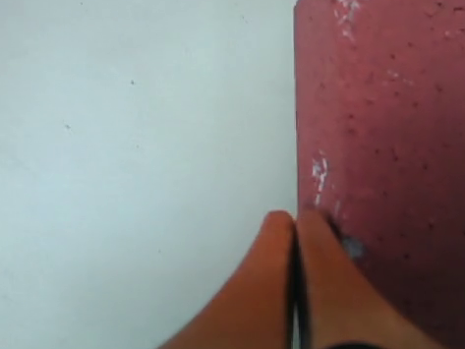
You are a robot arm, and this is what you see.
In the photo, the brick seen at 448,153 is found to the right of the gripper.
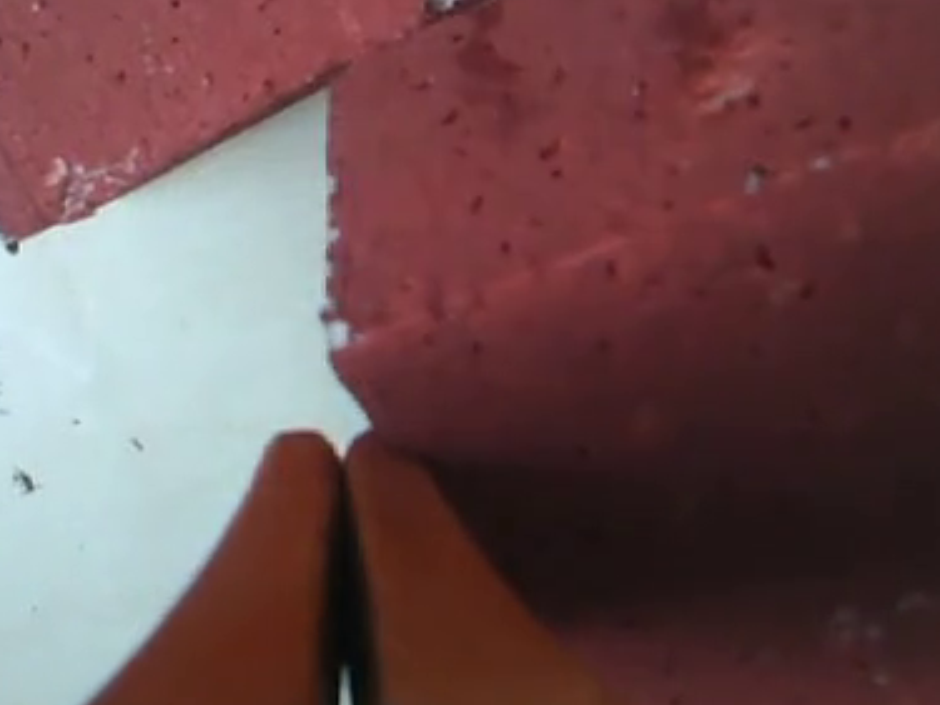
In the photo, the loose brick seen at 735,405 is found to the right of the gripper.
